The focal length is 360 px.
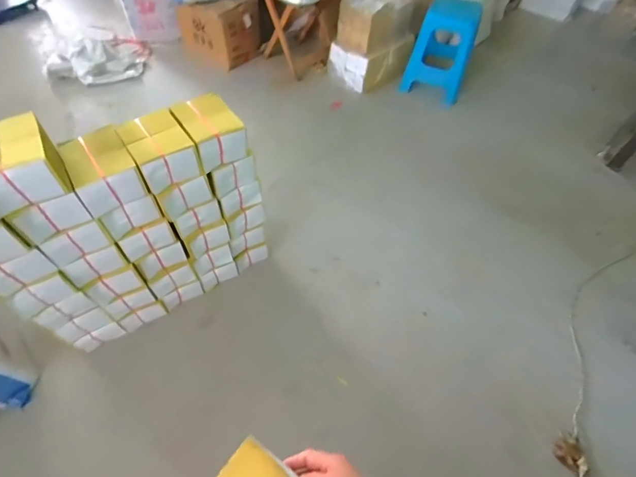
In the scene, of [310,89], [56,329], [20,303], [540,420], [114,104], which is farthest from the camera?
[310,89]

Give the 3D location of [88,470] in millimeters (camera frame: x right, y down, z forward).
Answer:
(-786, 792, 1202)

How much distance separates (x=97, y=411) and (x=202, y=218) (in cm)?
79.1

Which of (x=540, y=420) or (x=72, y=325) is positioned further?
(x=540, y=420)

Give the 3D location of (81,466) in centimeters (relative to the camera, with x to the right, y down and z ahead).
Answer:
(-80.6, 77.8, 119.7)

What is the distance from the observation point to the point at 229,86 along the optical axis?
2.501 m

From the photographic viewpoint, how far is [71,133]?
202.8 centimetres

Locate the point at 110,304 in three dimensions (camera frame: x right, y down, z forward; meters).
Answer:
(-0.699, 0.221, 1.185)

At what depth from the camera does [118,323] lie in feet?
4.153

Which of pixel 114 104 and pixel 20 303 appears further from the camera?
pixel 114 104

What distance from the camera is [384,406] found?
1.265 metres

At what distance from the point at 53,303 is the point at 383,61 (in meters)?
2.037

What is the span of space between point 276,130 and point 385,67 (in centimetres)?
83.7

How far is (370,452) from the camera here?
1.243 m

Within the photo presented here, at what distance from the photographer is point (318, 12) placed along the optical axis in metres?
2.308

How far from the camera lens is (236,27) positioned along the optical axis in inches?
83.64

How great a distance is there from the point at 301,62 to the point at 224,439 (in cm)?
210.1

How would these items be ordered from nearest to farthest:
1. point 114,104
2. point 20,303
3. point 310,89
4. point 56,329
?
point 20,303 → point 56,329 → point 114,104 → point 310,89

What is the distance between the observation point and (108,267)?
1.102 meters

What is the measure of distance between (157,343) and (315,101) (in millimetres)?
1774

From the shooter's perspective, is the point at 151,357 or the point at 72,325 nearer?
the point at 72,325

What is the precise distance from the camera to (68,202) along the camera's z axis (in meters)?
0.892

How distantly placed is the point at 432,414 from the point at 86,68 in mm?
2590
